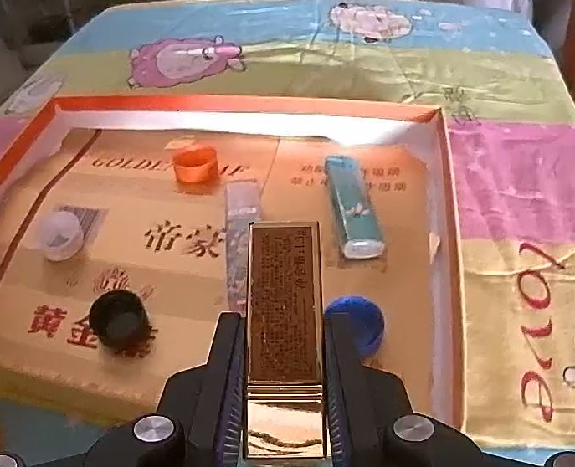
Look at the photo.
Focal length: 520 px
lens-to-spot at pixel 364,246 distance (millimetres)	270
lens-to-spot at pixel 564,302 distance (millimetres)	253
lens-to-spot at pixel 58,164 distance (millimetres)	358
lens-to-spot at pixel 215,168 distance (millimetres)	334
lens-to-spot at pixel 187,270 distance (millimetres)	281
lens-to-spot at pixel 525,43 distance (millimetres)	476
